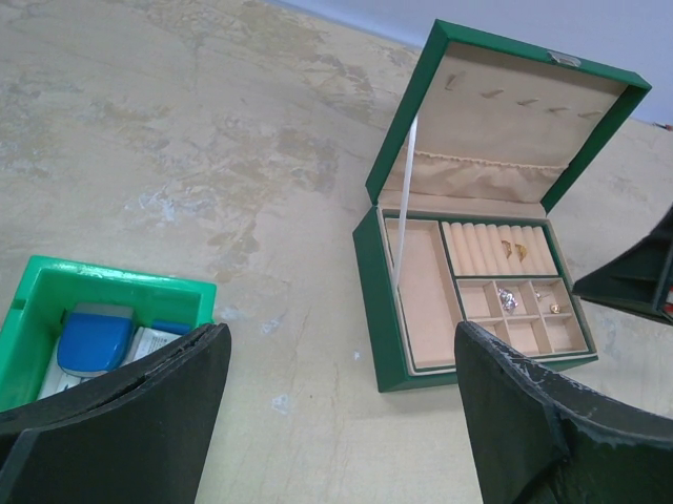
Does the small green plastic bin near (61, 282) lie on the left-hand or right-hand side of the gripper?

Left, as far as I can tell.

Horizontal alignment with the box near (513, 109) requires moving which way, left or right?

Looks like right.

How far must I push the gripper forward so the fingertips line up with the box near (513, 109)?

Roughly 30.0 cm.

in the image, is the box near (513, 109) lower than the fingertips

No.

